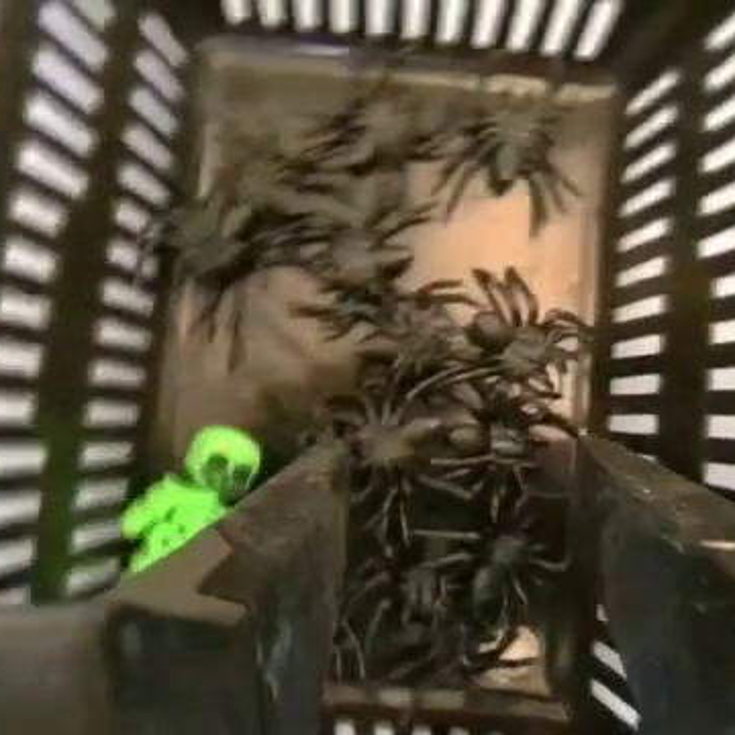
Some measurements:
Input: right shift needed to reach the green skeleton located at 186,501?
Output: no
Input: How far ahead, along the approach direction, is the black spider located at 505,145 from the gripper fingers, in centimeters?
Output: 5.5 cm from the fingertips.
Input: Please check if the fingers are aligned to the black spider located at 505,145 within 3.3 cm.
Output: no
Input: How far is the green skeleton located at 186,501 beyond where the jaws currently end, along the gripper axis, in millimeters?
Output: 13 mm forward.
